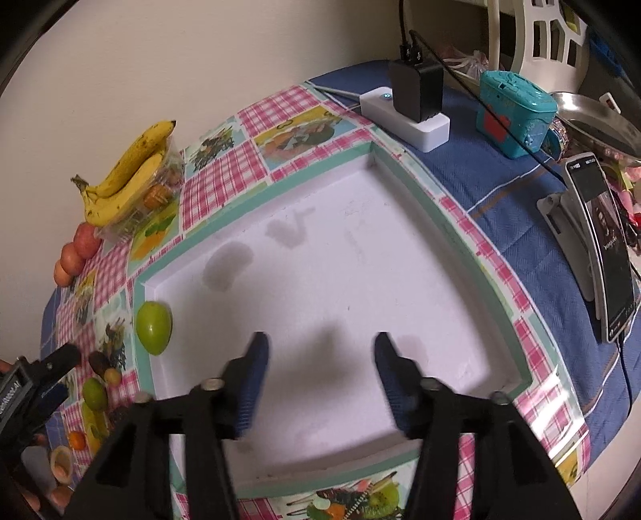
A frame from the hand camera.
I need to know which of the counter located at (521, 192) and the bananas located at (123, 171) is farther from the camera. The bananas.
I need to know which of point (403, 333) and point (139, 110) is farther from the camera. Point (139, 110).
I need to know which of point (140, 253) and the white tray located at (347, 280) is farther from the camera. Point (140, 253).
I need to know which of point (478, 409) and point (417, 206) is farther from the camera. Point (417, 206).
I need to know which of point (264, 467) and point (350, 200) is farther from the camera. Point (350, 200).
Tell me the distance from the viewpoint to the green mango located at (154, 327). Answer in centimeters. A rough figure will do. Approx. 19 cm.
